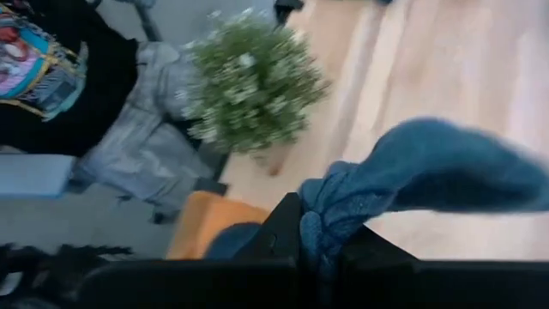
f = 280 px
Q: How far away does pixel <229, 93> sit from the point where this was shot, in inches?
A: 12.7 inches from the camera.
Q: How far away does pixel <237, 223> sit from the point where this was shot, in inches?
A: 17.6 inches from the camera.
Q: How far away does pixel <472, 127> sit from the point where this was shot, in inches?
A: 17.7 inches from the camera.
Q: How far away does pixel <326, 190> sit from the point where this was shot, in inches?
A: 3.3 inches from the camera.
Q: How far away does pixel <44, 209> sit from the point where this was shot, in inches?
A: 51.8 inches from the camera.
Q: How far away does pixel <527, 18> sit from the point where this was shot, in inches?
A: 19.4 inches from the camera.
